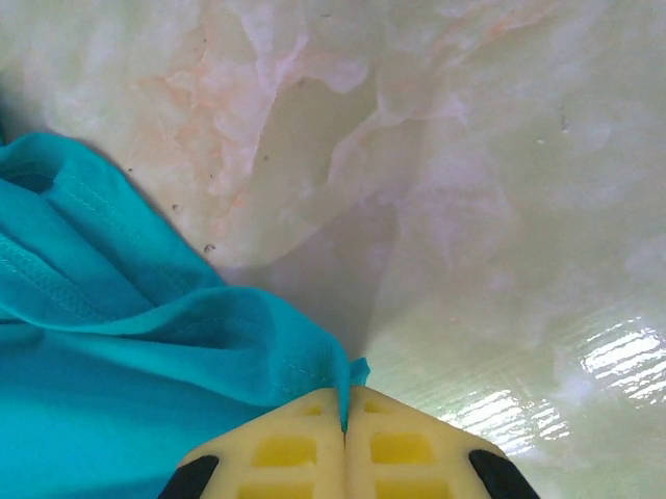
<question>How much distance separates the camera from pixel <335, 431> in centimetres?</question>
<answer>7.0 cm</answer>
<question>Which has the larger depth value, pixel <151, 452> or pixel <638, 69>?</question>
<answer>Pixel <151, 452></answer>
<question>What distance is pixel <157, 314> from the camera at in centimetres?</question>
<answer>13.2 cm</answer>
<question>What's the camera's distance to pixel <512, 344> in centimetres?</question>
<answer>11.4 cm</answer>
